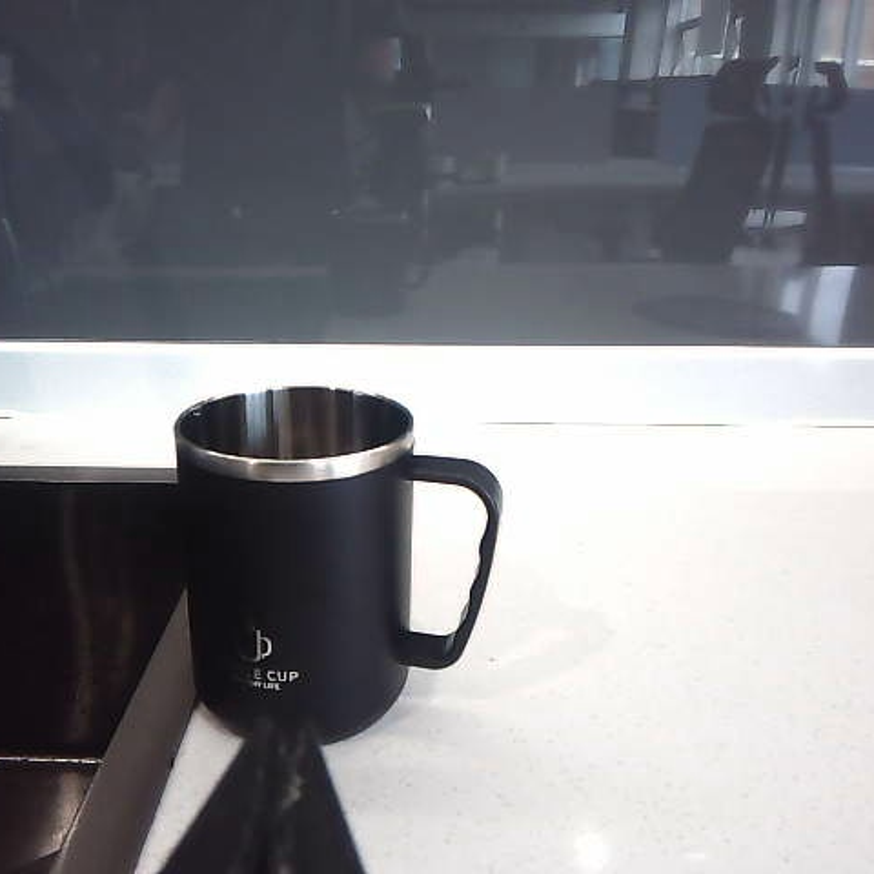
Where along the depth axis is the mug near (295, 567), counting from the camera? Tell me briefly. -> 25.6 cm or so.
Are you pointing at the mug near (295, 567) closely enough that the miss is under 5 cm? Return a boolean. -> false
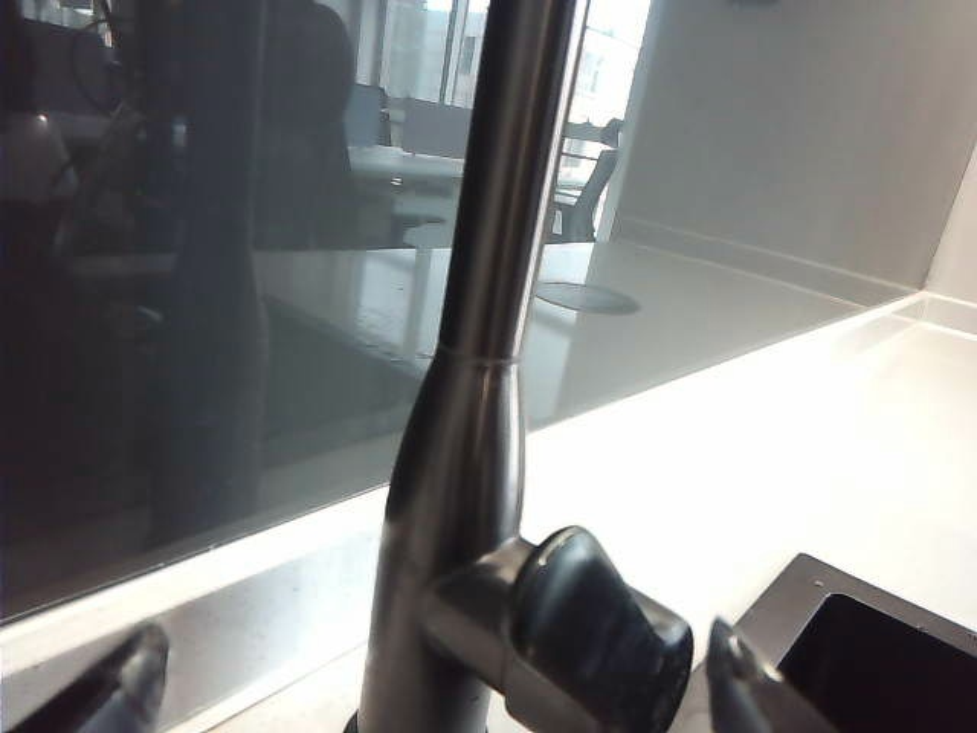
Where along the depth axis is the lever knob near (599, 632), counting from the camera? Tell me briefly. -> 12.5 cm or so.
